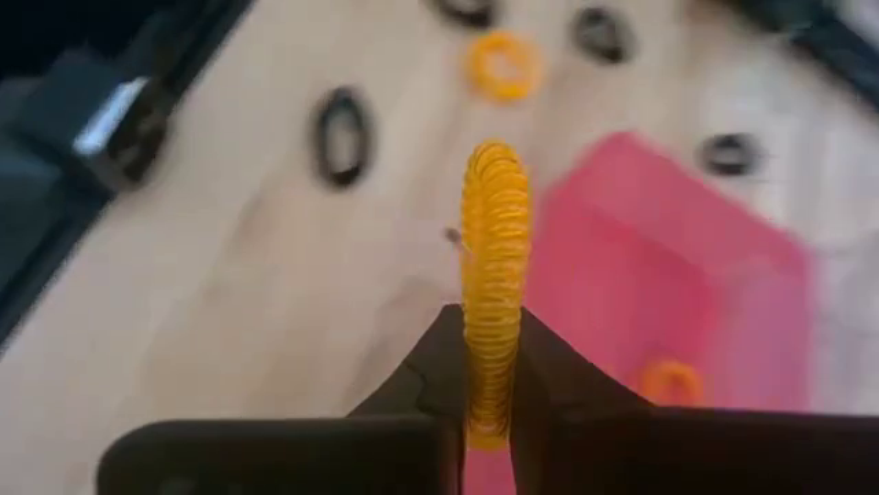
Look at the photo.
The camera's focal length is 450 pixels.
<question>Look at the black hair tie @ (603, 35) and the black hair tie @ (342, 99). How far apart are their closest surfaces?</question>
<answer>19.5cm</answer>
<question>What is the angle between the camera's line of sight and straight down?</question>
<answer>24 degrees</answer>
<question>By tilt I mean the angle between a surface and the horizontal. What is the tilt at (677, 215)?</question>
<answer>83 degrees</answer>
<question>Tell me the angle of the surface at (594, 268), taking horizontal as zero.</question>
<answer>1 degree</answer>
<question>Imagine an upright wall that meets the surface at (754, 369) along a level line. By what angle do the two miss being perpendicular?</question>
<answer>87 degrees</answer>
